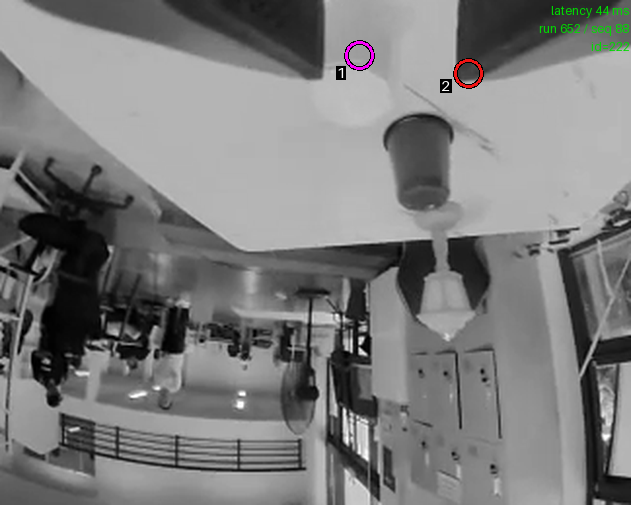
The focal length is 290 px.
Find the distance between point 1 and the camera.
137 millimetres
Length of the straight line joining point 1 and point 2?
87 millimetres
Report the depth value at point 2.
72 millimetres
